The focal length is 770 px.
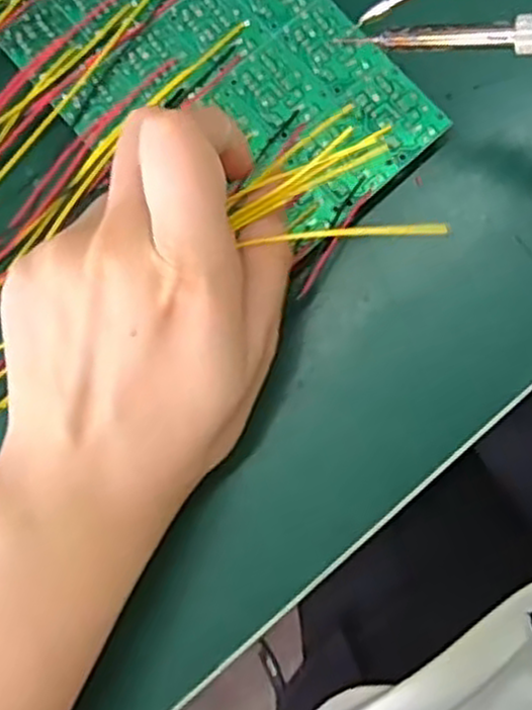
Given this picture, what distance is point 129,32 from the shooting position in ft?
0.91

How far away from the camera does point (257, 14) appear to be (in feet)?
0.89

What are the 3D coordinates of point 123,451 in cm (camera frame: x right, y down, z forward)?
(-3.8, 2.5, 22.7)

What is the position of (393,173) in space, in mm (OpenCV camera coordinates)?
(45, -65, 262)

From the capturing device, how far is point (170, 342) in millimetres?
215

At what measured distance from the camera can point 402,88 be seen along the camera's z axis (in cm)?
26.2

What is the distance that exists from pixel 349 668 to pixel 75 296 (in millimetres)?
277

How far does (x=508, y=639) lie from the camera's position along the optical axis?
386 millimetres

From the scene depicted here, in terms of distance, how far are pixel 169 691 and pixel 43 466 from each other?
3.77 inches

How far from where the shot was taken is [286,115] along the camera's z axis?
10.53 inches

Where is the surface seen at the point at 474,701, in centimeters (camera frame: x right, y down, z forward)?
(9.5, 15.1, 36.3)

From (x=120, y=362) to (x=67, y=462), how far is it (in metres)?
0.03

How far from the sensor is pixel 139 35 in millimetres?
276

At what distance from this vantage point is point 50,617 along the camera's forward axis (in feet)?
0.75

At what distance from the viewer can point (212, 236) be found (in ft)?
0.68
